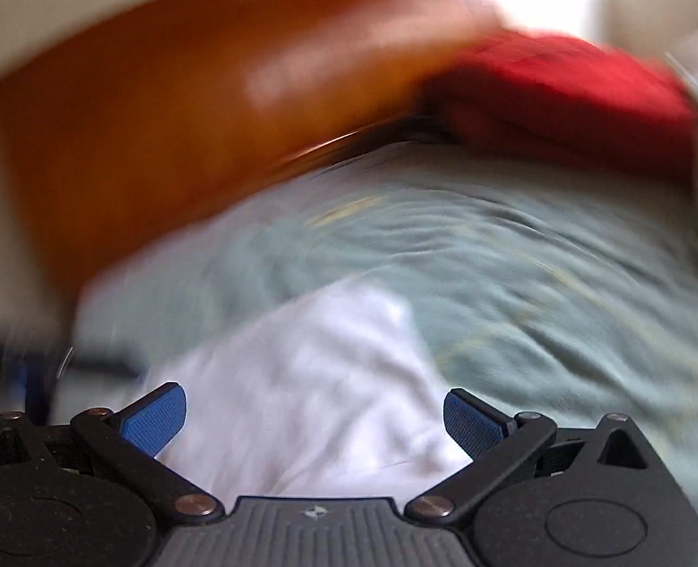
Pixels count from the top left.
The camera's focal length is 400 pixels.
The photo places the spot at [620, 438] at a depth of 7 cm.
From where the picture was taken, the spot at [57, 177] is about 67 cm away.
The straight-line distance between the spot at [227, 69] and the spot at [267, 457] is 83 cm.
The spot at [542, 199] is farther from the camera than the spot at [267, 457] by 24 cm.
